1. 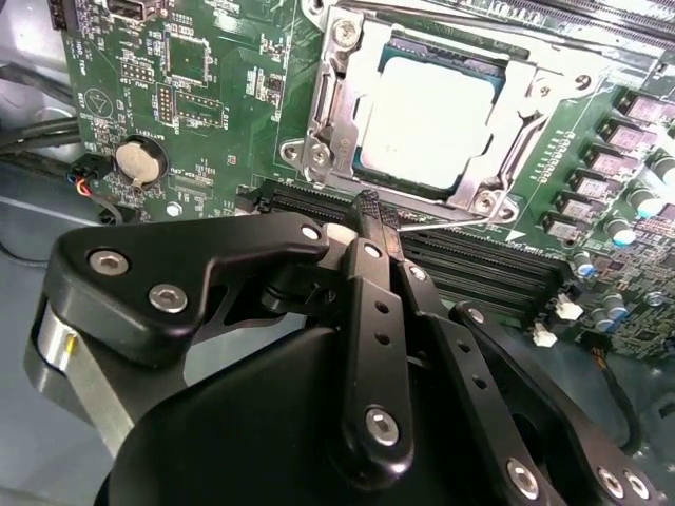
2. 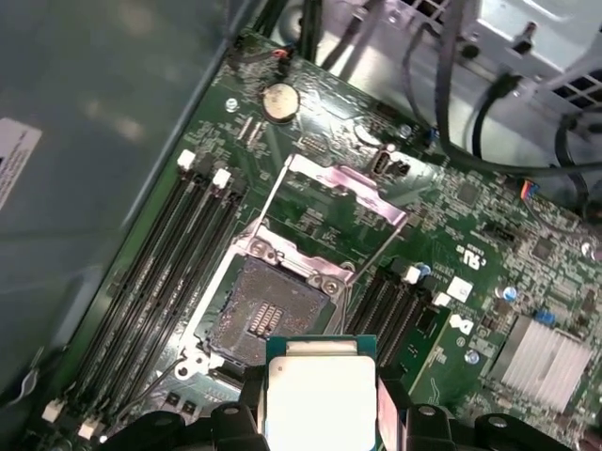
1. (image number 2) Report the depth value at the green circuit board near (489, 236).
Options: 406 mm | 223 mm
223 mm
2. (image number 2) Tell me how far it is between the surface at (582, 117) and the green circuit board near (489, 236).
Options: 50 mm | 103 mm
103 mm
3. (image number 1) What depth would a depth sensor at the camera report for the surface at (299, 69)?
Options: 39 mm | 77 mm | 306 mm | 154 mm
154 mm
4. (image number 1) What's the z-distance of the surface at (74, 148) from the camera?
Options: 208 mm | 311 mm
208 mm
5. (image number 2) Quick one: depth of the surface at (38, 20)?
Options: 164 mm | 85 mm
85 mm
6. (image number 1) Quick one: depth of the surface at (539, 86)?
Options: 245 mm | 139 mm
139 mm
